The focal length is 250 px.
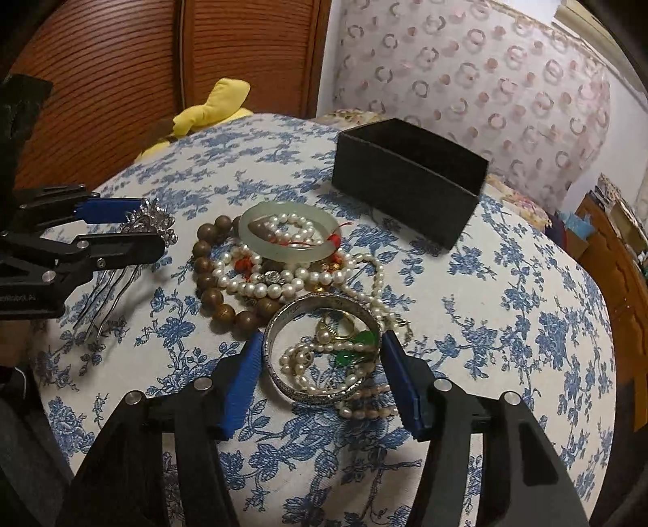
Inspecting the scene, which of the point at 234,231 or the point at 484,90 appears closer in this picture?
the point at 234,231

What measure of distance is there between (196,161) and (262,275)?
0.713 ft

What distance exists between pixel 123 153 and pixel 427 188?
2.890ft

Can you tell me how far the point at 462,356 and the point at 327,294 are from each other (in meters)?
0.096

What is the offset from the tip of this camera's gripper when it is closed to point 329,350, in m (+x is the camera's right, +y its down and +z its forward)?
(0.003, 0.005, 0.001)

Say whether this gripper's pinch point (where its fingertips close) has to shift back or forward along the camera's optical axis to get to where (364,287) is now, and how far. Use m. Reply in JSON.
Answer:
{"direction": "forward", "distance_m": 0.033}

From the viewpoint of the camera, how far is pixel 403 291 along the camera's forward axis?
0.163m

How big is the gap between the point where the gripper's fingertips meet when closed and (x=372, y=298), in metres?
0.041

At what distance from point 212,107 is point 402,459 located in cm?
72.0

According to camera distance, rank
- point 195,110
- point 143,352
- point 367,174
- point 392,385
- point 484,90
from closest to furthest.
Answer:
point 392,385
point 143,352
point 367,174
point 195,110
point 484,90

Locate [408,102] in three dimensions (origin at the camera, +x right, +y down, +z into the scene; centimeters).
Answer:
(69.6, -137.9, 158.5)

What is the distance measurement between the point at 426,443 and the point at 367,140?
268 mm

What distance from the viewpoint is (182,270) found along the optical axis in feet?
0.509

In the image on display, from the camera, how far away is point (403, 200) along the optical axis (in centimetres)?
19.2

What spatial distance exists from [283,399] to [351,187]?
0.601ft

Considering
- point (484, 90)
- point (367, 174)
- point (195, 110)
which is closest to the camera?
point (367, 174)

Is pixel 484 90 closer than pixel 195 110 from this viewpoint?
No

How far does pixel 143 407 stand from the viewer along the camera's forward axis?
58 millimetres

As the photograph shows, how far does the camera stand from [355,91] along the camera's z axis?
5.723 feet

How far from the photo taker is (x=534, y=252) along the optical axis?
21.6 centimetres

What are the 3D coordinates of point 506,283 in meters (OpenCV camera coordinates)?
(0.164, 0.009, 0.179)

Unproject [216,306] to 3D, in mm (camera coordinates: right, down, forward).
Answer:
(-60, 19, 131)

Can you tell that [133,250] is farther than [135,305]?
No

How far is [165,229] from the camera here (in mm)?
132

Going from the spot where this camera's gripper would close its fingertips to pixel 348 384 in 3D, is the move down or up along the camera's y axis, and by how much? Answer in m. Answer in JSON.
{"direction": "down", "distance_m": 0.019}

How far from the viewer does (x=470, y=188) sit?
0.241 meters

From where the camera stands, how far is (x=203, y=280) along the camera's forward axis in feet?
0.458
